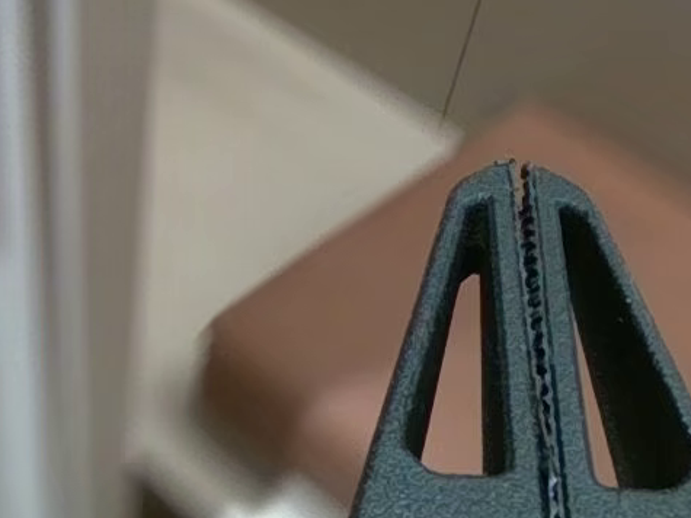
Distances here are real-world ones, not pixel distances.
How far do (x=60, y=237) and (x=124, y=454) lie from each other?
187 mm

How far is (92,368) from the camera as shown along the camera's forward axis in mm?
467

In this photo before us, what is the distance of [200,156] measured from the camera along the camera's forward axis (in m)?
0.91

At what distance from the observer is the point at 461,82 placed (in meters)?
0.97

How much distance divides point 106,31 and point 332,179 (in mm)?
573

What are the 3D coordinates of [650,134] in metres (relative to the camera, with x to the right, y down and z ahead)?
(0.285, -0.117, 0.852)

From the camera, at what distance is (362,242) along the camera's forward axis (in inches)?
28.31

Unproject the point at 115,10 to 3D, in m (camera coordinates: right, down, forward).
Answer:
(-0.083, -0.090, 0.345)

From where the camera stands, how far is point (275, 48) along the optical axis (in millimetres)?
1060

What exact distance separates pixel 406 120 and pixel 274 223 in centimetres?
22.9

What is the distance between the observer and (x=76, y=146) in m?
0.37

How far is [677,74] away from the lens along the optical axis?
2.654 ft

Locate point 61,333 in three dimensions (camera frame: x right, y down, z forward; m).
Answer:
(-0.129, 0.034, 0.440)

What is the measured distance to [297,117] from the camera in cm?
97.5

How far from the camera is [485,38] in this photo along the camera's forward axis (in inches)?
36.47
